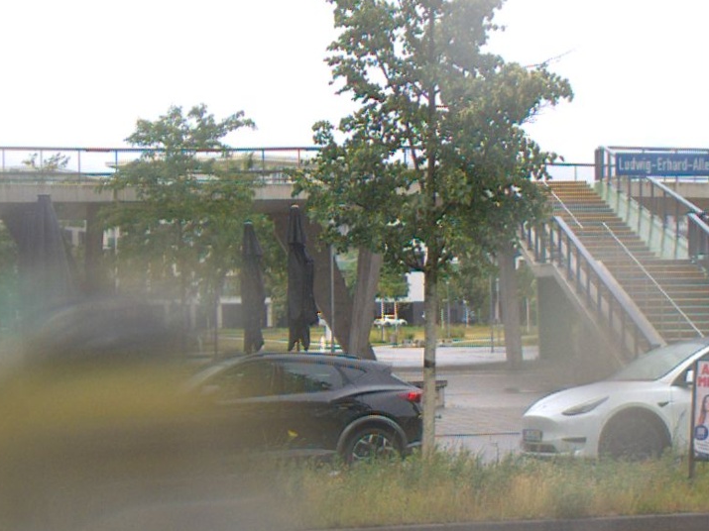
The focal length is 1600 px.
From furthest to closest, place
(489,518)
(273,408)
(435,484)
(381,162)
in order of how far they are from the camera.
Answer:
(273,408)
(381,162)
(435,484)
(489,518)

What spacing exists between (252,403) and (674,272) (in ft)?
82.9

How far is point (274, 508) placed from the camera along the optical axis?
13.0 meters

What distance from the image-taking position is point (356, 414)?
1835 centimetres

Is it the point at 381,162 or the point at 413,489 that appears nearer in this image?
the point at 413,489

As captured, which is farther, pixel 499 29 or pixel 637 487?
pixel 499 29

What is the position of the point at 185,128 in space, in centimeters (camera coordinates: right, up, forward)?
(-509, 398, 4837)

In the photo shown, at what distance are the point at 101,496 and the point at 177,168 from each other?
3355cm

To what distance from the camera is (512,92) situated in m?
14.7

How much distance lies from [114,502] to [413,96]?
5307 millimetres

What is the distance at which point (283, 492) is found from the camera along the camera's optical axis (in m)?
13.3

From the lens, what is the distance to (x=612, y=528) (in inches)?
526

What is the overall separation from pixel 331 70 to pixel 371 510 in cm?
532

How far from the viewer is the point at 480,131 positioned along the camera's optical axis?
15.0 meters

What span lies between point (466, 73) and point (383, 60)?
3.02 feet

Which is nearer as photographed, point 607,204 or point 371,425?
point 371,425

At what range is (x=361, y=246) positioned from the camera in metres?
16.4

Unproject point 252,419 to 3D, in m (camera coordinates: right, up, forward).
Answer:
(-1.15, -1.65, 17.93)

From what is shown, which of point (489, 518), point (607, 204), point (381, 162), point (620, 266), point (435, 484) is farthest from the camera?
point (607, 204)

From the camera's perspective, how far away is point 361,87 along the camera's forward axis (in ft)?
54.9

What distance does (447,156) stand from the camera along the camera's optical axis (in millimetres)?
15804

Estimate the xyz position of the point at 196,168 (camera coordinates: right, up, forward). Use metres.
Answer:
(-4.61, 2.69, 46.78)

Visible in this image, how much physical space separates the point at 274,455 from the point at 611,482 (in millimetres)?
3234
